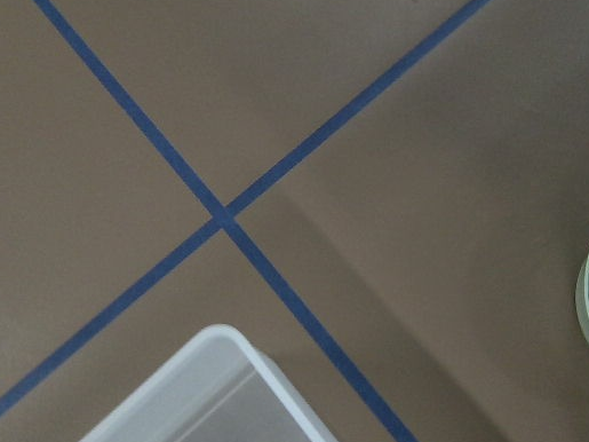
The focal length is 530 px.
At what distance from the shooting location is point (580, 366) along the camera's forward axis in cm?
30.6

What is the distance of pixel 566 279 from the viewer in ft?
1.053

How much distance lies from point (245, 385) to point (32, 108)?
259 millimetres

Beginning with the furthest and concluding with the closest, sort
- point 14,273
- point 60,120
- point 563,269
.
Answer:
point 60,120 > point 14,273 > point 563,269

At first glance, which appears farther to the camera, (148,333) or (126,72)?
(126,72)

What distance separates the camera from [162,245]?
0.362 m

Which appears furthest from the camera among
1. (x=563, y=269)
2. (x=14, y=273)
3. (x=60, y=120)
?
(x=60, y=120)

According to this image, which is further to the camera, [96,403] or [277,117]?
[277,117]

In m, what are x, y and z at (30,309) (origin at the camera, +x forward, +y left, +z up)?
(0.362, 0.178, -0.060)

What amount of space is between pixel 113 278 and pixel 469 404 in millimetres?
242

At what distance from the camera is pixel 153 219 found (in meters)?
0.368

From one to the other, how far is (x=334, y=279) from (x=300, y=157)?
8.8cm

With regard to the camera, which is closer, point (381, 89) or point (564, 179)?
point (564, 179)

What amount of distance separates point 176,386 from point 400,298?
0.478 ft

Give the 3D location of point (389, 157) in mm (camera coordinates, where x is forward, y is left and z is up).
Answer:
(358, -64, 43)

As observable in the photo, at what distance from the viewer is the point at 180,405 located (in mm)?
308

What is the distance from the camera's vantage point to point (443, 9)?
38.2cm

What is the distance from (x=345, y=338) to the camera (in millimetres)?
329

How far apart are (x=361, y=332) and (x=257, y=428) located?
87mm

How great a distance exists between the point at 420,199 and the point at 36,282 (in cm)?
26.5

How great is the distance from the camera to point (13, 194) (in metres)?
0.388

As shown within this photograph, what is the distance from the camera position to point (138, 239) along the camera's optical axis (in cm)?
36.6

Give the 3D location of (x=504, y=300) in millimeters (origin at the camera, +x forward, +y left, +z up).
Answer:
(322, -130, -49)
